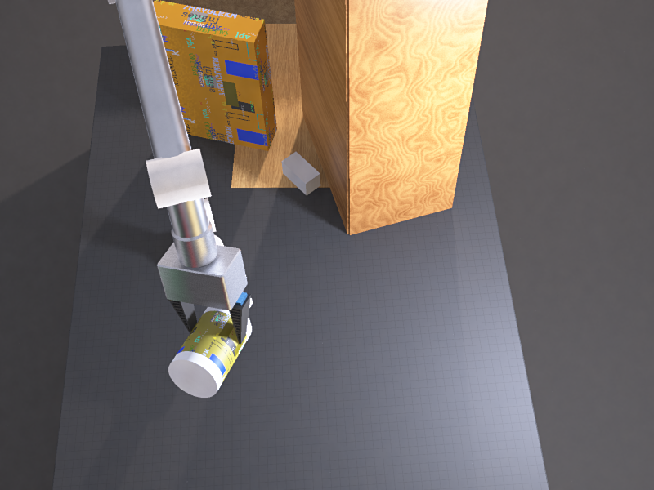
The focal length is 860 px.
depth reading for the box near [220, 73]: 5 ft.
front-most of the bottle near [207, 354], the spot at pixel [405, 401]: The bottle near [207, 354].
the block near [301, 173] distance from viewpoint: 5 ft.
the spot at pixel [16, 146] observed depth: 8 ft.
